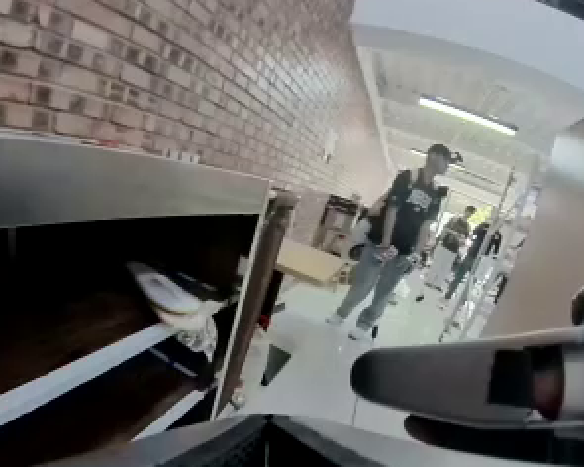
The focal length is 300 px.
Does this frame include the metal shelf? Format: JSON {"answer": true}
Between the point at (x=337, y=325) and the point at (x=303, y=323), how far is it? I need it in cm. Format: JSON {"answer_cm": 38}
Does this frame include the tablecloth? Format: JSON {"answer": false}
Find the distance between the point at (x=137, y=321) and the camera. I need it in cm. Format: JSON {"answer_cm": 49}
